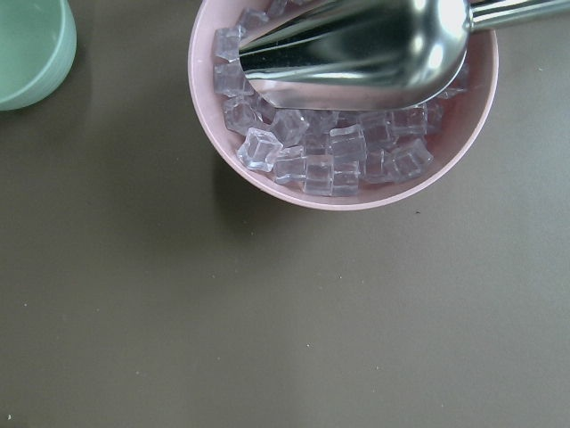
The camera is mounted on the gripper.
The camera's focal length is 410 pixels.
The distance between the lens and the surface at (548, 407) is 32.8 centimeters.
From the lens, the surface at (492, 193) is about 34.7 centimeters away.
The surface at (261, 120) is at a depth of 30.1 centimeters.
The surface at (69, 266) sits 36.0 centimeters from the camera.
The vector from the surface at (69, 266) to the surface at (21, 101) has a length of 14.1 centimeters.
The real-world distance between the surface at (171, 97) and the surface at (261, 120) is approximately 11.5 centimeters.
The surface at (548, 407) and the surface at (78, 395) are 38.7 centimeters apart.
The distance from the camera to the surface at (171, 97) is 37.0 centimeters.
